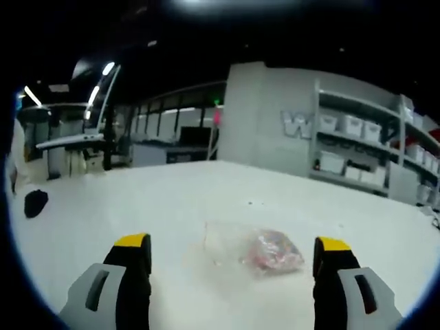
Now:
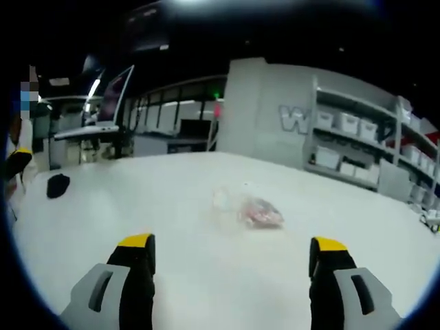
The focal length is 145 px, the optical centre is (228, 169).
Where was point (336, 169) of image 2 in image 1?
[341, 174]
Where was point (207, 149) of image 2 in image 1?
[208, 157]
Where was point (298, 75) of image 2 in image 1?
[299, 78]
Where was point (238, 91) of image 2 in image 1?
[238, 96]
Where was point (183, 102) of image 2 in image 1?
[183, 110]
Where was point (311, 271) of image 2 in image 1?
on the gripper
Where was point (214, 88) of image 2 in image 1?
[215, 94]
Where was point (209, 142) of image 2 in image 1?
[209, 150]
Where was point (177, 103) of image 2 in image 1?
[177, 110]
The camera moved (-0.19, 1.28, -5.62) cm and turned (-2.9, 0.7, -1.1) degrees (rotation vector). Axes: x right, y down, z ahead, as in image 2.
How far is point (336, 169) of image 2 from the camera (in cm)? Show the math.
In image 1: (341, 174)
Lens distortion: too large to triangulate
Depth ≈ 127.0 cm
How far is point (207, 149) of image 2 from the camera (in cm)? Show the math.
In image 1: (208, 157)
Lens distortion: small
With the camera's turn undone = (208, 157) rotated by (2.9, -0.7, 1.1) degrees = (206, 149)
Disparity in x = 206 − 207 = -1 px, too small to triangulate
Depth ≈ 220.5 cm
